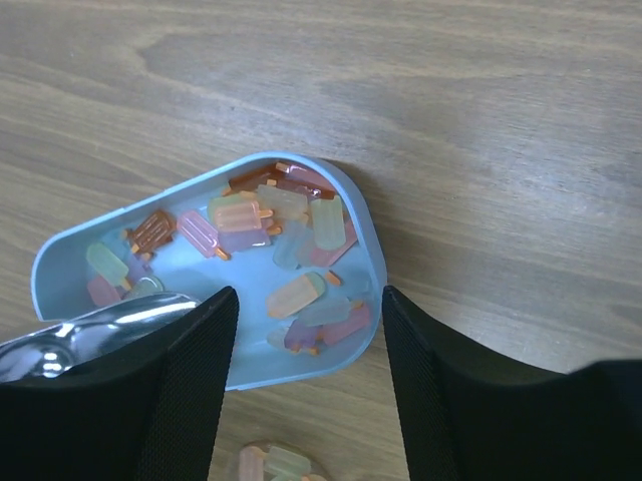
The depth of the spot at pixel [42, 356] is 8.7in.
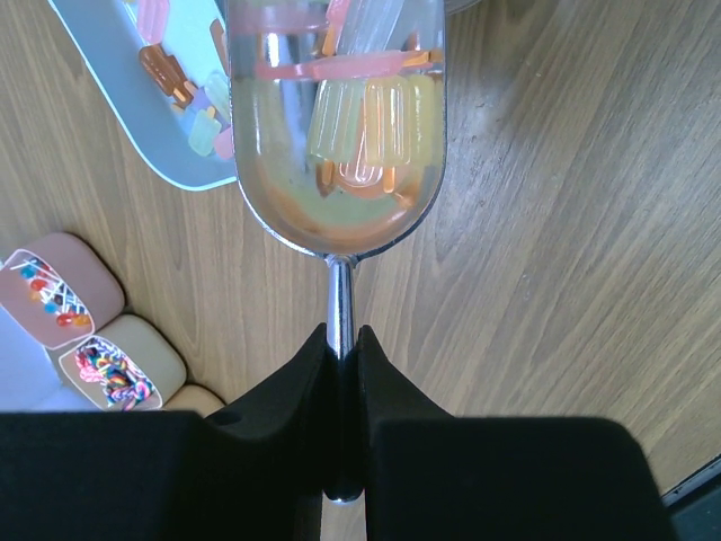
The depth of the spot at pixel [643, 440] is 10.4in.
